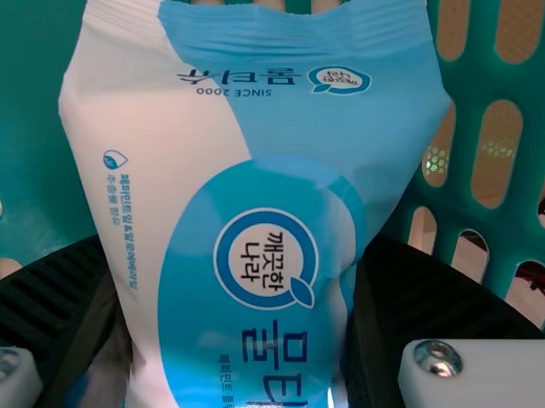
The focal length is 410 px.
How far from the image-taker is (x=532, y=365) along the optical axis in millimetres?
63

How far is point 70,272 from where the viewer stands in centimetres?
9.4

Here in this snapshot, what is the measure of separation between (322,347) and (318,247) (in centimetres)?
2.4

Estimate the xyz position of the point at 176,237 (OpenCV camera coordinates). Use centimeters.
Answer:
(-1.9, 0.7, 8.1)

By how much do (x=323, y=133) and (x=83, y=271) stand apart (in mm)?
64

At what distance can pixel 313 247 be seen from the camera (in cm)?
8.2

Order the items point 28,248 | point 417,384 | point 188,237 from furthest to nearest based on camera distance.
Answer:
point 28,248 → point 188,237 → point 417,384

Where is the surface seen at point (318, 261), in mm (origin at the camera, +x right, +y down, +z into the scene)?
(9, 12, 83)

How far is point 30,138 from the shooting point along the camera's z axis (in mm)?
111

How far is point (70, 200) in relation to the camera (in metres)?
0.120

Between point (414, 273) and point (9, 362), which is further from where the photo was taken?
point (414, 273)

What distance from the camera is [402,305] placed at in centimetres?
8.5

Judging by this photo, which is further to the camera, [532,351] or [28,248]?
[28,248]

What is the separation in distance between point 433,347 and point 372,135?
4.0cm

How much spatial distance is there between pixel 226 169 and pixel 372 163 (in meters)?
0.029

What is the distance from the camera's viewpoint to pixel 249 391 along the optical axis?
0.298 feet

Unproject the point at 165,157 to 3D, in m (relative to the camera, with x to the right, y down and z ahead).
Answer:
(-0.020, -0.009, 0.077)

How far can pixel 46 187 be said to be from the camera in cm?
11.7

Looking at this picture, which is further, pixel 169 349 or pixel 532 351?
pixel 169 349

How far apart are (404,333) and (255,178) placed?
41 mm

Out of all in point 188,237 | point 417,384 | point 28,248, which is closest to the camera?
point 417,384

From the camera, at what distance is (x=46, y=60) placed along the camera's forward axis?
10.5cm

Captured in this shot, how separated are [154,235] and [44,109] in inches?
2.24
